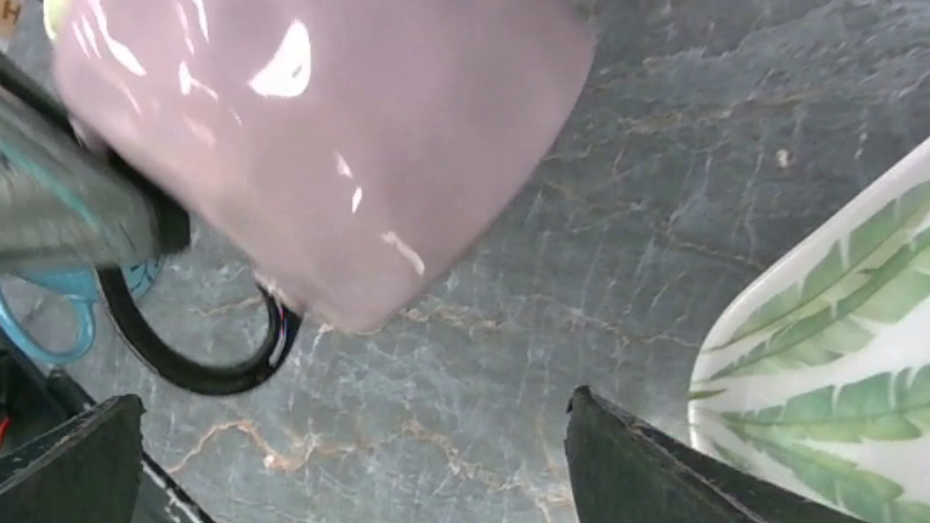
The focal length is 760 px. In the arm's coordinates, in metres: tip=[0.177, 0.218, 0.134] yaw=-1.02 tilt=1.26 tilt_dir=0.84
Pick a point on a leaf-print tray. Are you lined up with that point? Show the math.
Leaf-print tray: at (895, 391)
Where the gripper would land if lowered vertically: (610, 454)
Error right in the picture ≈ 0.078 m
Error up in the picture ≈ 0.011 m
Picture right, in the arm's axes = (cos(yaw), sin(yaw)) = (cos(-1.02), sin(-1.02)) = (0.523, -0.852)
Picture up, in the arm's axes = (-sin(yaw), cos(yaw)) = (0.852, 0.523)
Move = error right * picture right + error up * picture up = 0.078 * (0.523, -0.852) + 0.011 * (0.852, 0.523) = (0.050, -0.061) m
New position = tip + move = (0.177, 0.218) + (0.050, -0.061) = (0.227, 0.157) m
Length of the move = sqrt(0.050^2 + (-0.061)^2) = 0.079 m
Lined up (within 0.02 m)? 0.079 >= 0.02, so no
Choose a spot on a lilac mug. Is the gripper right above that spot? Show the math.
Lilac mug: at (316, 56)
Where the gripper would land if lowered vertically: (610, 454)
Error right in the picture ≈ 0.016 m, after correcting for the viewing angle (in raw pixels, the point is left of the landing spot)
Error up in the picture ≈ 0.058 m
Picture right, in the arm's axes = (cos(yaw), sin(yaw)) = (cos(-1.02), sin(-1.02)) = (0.523, -0.852)
Picture up, in the arm's axes = (-sin(yaw), cos(yaw)) = (0.852, 0.523)
Move = error right * picture right + error up * picture up = 0.016 * (0.523, -0.852) + 0.058 * (0.852, 0.523) = (0.058, 0.017) m
New position = tip + move = (0.177, 0.218) + (0.058, 0.017) = (0.235, 0.235) m
Length of the move = sqrt(0.058^2 + 0.017^2) = 0.060 m
Lined up (within 0.02 m)? 0.060 >= 0.02, so no
